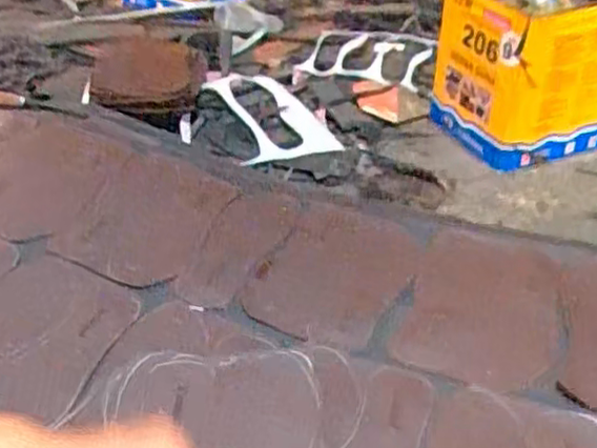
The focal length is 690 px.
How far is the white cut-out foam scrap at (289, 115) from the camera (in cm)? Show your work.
Endpoints: (204, 85), (343, 149)
True size: about 28.6 cm
Apparent size = sqrt((343 - 204)^2 + (149 - 85)^2) = 153 px
Distance = focal length * true size / apparent size = 690 * 28.6 / 153 = 129.0 cm
